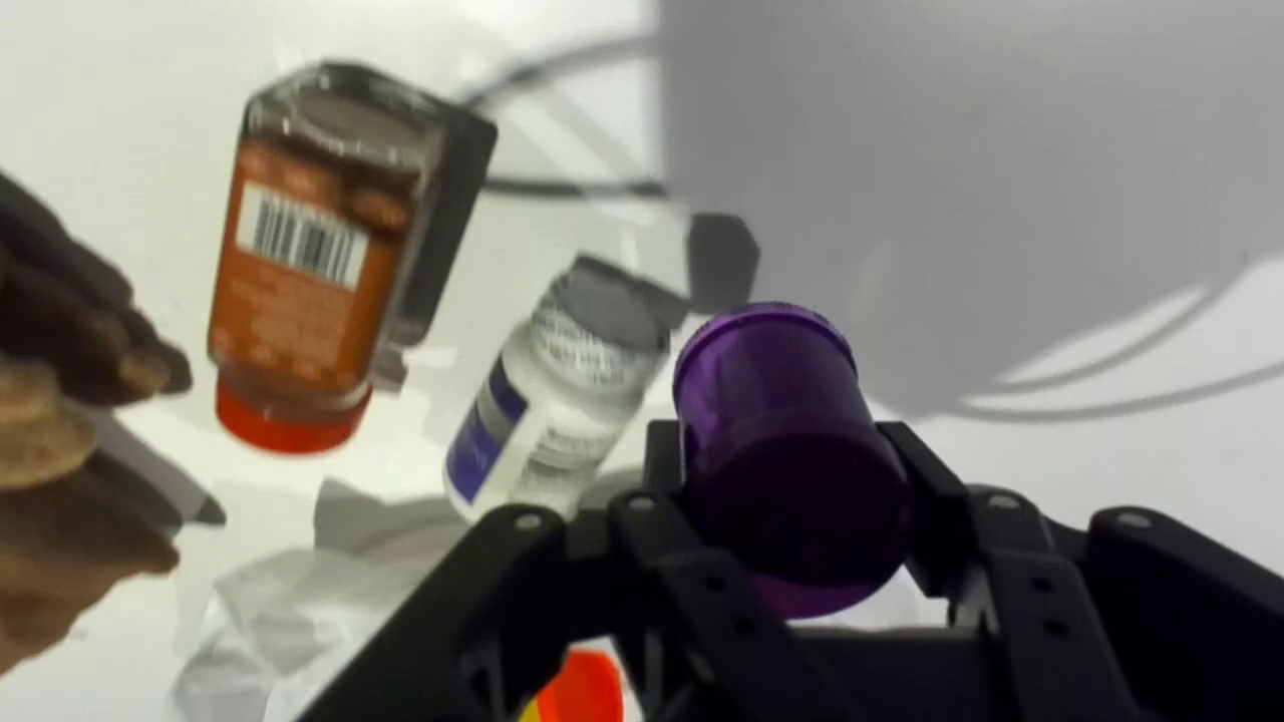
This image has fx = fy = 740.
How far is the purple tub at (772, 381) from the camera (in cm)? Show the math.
True span ≈ 6.9 cm
Edges: (717, 318), (846, 608)
Span in the image = √((846 − 717)² + (608 − 318)²) = 317 px
Depth = focal length × true span ÷ span in the image = 740 × 6.9 ÷ 317 = 16.1 cm
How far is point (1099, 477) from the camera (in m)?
0.290
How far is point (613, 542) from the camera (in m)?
0.120
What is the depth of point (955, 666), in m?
0.090
